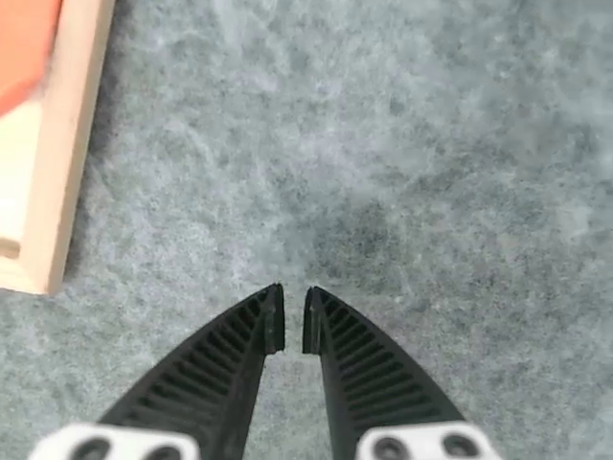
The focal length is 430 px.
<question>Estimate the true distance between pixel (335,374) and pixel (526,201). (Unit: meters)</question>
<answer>Looks like 0.093 m.</answer>
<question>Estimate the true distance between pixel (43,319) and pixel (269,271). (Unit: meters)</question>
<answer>Looks like 0.074 m.</answer>
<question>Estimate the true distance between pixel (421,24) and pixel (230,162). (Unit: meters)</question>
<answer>Looks like 0.074 m.</answer>
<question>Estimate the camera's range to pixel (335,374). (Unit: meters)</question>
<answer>Close to 0.095 m.</answer>
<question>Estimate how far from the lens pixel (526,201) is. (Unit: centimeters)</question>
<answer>It's roughly 14.6 cm from the lens.</answer>
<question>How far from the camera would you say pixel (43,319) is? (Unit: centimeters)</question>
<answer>I'd say 14.0 cm.</answer>
